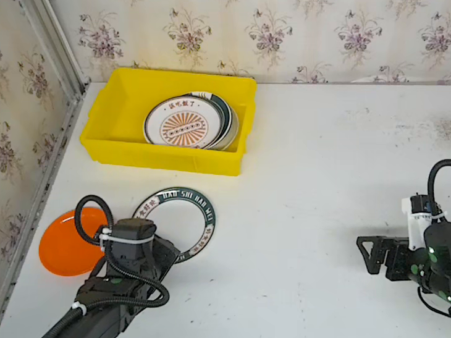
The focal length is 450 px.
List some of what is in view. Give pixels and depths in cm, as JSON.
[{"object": "orange sunburst pattern plate", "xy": [186, 122], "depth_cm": 108.0}, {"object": "green red ringed plate", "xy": [227, 133], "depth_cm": 106.7}, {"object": "yellow plastic bin", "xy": [119, 111], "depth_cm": 116.7}]
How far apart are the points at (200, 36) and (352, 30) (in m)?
0.40
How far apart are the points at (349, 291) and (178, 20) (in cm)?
76.1
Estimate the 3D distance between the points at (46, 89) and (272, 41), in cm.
58.4
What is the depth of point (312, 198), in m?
0.99
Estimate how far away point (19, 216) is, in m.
1.00
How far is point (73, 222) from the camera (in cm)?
76.1
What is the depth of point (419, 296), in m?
0.75
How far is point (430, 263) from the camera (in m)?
0.67
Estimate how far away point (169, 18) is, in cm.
114.9
